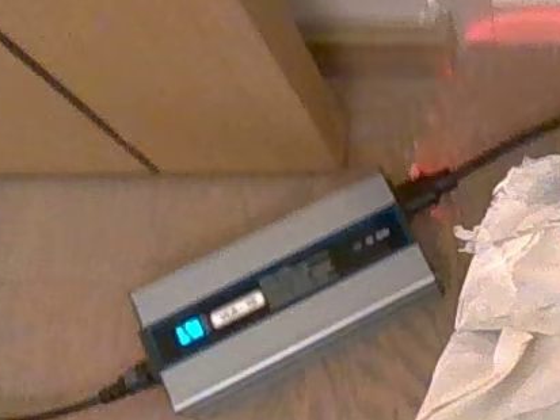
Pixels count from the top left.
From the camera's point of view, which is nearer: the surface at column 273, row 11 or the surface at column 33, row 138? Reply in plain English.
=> Of the surface at column 273, row 11 and the surface at column 33, row 138, nearest the camera position is the surface at column 273, row 11.
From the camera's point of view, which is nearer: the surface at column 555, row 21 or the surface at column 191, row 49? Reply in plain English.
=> Of the surface at column 555, row 21 and the surface at column 191, row 49, nearest the camera position is the surface at column 191, row 49.
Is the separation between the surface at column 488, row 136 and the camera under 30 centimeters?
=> No
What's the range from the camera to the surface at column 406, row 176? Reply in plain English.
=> From the viewpoint of this photo, the surface at column 406, row 176 is 73.4 centimeters away.
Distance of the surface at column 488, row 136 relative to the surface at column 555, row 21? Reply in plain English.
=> The 3D distance between the surface at column 555, row 21 and the surface at column 488, row 136 comes to 11.1 centimeters.
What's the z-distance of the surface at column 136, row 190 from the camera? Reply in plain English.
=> From the viewpoint of this photo, the surface at column 136, row 190 is 79.8 centimeters away.
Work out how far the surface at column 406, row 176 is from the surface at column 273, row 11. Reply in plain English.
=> A string stretched from the surface at column 406, row 176 to the surface at column 273, row 11 would measure 22.5 centimeters.
